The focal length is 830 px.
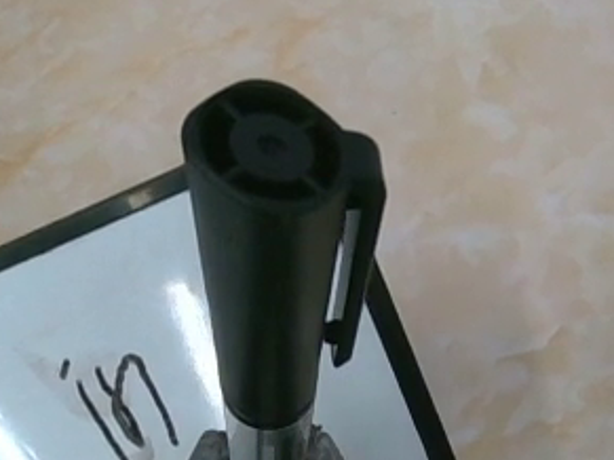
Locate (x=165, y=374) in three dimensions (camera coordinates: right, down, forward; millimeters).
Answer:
(-33, 34, 193)

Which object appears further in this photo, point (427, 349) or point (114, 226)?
point (427, 349)

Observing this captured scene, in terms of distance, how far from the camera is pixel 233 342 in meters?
0.078

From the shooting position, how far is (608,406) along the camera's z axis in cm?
27.9

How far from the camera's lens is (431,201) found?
1.127 ft

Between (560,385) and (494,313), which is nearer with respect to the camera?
(560,385)

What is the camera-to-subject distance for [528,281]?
312mm

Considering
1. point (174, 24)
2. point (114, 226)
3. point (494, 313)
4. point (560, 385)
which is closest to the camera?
point (114, 226)

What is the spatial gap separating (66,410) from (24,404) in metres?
0.011

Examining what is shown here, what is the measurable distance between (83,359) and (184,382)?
2.5 cm

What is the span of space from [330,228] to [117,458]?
149 mm

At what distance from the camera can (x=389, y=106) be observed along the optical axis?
375 millimetres

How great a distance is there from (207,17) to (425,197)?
0.551 feet

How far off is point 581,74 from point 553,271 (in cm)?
9.1

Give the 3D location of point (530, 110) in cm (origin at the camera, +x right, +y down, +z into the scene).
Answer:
(9.2, -4.8, 35.1)

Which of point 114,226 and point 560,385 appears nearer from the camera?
point 114,226

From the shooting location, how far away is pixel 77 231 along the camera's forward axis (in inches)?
7.58

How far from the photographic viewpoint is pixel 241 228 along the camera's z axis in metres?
0.064

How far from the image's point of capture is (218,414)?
19.2 cm

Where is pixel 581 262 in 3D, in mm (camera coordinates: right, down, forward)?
(102, 13, 309)

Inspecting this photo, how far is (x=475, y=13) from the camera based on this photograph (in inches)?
15.19

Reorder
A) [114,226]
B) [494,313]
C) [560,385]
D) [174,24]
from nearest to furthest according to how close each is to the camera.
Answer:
[114,226] < [560,385] < [494,313] < [174,24]

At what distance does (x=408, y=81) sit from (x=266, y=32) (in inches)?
3.30
